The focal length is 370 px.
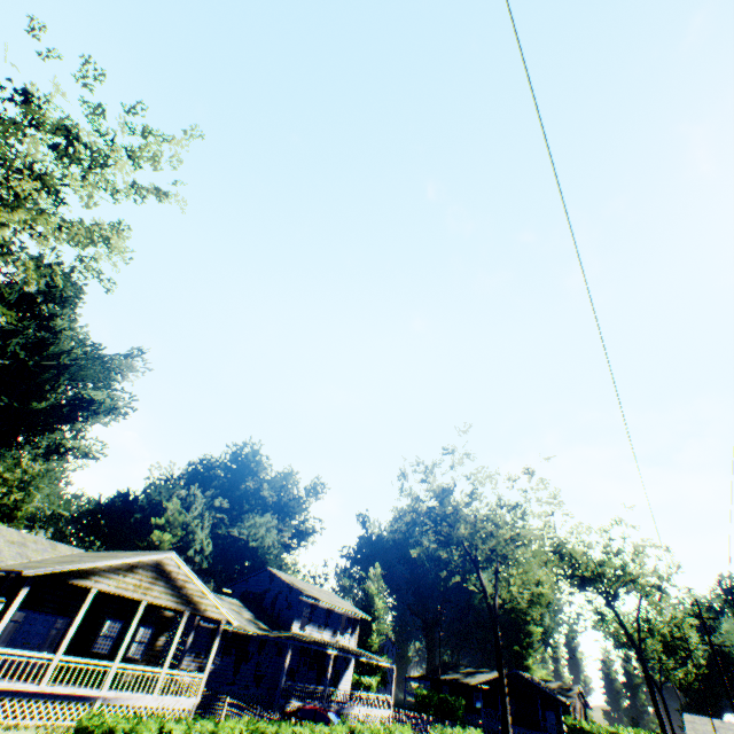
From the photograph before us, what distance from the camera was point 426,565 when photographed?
237 feet

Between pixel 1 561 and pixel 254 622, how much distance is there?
19.9m

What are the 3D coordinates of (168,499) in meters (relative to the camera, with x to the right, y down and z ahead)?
(-26.70, 17.78, 49.25)

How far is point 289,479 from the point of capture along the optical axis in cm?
6469

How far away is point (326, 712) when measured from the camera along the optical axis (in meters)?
19.5

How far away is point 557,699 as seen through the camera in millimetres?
45781

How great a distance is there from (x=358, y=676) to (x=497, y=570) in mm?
33296

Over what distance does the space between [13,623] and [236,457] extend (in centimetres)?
3442

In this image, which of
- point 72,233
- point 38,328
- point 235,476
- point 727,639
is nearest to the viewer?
point 72,233

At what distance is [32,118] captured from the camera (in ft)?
43.7

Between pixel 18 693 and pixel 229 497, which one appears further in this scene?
pixel 229 497

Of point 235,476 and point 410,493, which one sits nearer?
point 410,493

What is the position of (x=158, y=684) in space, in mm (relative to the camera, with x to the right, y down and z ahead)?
(-10041, 15297, 17703)

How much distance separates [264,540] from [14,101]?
4691cm

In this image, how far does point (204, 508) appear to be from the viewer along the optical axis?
4928 cm

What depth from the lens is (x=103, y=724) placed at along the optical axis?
8203mm

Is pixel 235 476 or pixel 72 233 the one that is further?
pixel 235 476

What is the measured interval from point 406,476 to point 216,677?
864 inches

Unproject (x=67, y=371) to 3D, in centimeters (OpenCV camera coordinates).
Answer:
(-3289, 44, 4025)

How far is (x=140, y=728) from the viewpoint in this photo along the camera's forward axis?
870 centimetres

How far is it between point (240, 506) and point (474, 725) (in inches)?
1791

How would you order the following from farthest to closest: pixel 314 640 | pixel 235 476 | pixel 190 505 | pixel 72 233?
pixel 235 476 > pixel 190 505 > pixel 314 640 > pixel 72 233

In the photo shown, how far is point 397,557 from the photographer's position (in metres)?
78.3
